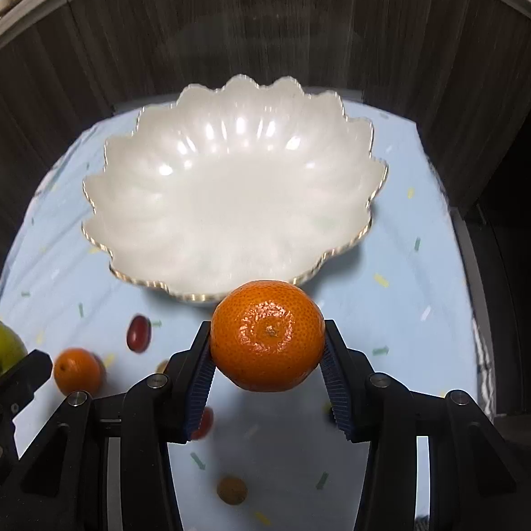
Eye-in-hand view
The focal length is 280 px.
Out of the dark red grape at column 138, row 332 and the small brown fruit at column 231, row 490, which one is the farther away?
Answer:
The dark red grape
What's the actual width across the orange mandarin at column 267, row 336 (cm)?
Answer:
4.2 cm
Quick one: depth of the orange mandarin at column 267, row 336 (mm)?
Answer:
92 mm
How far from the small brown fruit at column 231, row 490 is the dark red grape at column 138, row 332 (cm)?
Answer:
14.8 cm
